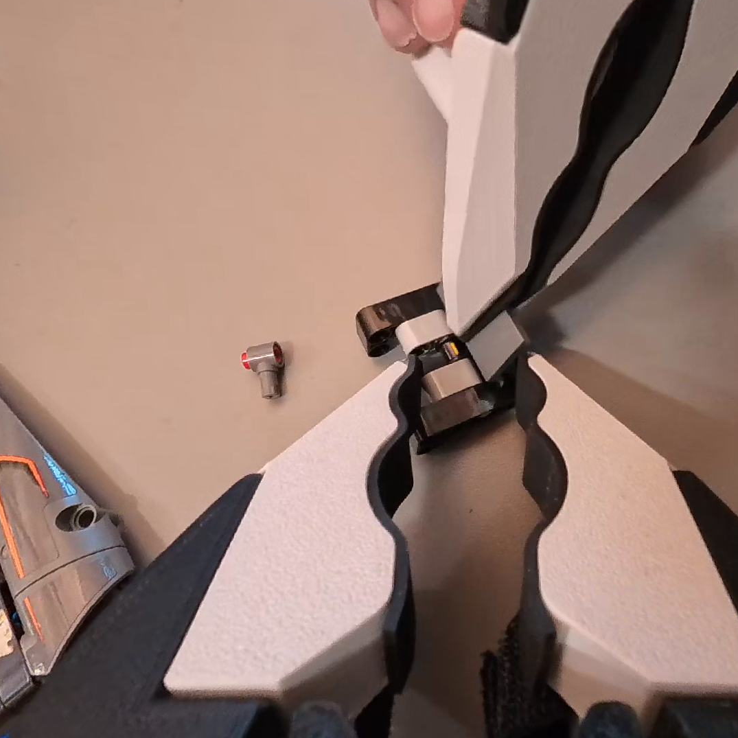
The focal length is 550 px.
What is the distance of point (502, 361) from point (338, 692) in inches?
3.52

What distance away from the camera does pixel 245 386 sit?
6.76 inches

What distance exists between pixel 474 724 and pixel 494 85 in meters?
0.137

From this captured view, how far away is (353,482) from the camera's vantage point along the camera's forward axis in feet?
0.303

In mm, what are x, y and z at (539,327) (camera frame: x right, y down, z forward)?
(49, -11, 151)

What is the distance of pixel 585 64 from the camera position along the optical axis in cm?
9.6

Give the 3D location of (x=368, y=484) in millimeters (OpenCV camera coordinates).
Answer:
(1, 19, 91)

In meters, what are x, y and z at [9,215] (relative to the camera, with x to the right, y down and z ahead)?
(-0.115, -0.049, 0.217)

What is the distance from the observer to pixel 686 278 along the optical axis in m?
0.143

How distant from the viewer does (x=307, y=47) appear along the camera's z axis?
0.205 metres

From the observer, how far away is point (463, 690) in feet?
0.418

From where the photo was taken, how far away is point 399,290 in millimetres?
167

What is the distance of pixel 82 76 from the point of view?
22.8cm

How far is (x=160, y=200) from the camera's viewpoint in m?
0.202
